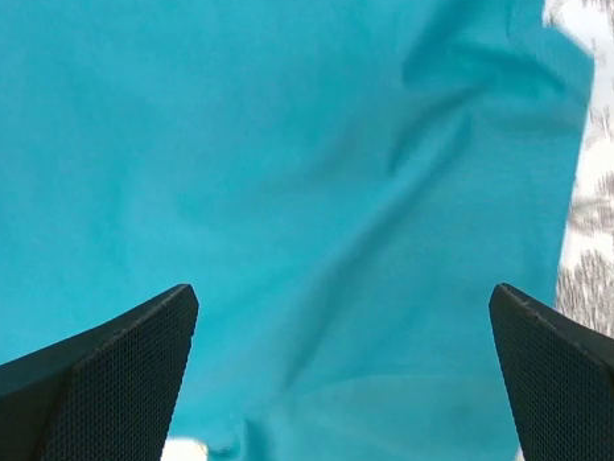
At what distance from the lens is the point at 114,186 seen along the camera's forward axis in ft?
0.94

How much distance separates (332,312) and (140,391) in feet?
0.49

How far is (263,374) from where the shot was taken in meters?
0.27

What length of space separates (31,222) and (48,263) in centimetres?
2.6

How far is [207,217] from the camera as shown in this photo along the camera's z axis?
0.892 ft

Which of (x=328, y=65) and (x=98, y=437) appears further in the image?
(x=328, y=65)

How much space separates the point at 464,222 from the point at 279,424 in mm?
140

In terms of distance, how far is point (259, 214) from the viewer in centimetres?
26.2

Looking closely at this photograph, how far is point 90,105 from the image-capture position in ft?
0.93

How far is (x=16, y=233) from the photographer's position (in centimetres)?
31.3

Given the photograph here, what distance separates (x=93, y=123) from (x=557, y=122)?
232 mm

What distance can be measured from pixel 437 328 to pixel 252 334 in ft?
0.31

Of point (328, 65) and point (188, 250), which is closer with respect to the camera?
point (328, 65)

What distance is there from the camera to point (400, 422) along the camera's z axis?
24.8 cm

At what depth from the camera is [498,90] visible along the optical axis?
22.1cm

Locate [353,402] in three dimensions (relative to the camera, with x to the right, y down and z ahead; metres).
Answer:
(0.023, 0.085, 0.256)

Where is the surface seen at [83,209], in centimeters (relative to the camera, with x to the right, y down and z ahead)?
(-12.3, -1.2, 29.5)

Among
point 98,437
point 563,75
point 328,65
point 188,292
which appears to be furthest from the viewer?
point 328,65

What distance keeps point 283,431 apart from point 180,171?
14.4 centimetres

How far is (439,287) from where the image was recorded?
23.5cm

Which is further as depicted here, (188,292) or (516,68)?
(516,68)

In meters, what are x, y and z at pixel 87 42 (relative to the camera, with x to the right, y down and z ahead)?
(-0.115, -0.099, 0.281)

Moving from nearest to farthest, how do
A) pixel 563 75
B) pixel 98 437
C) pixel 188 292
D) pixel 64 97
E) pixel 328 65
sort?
1. pixel 98 437
2. pixel 188 292
3. pixel 563 75
4. pixel 328 65
5. pixel 64 97
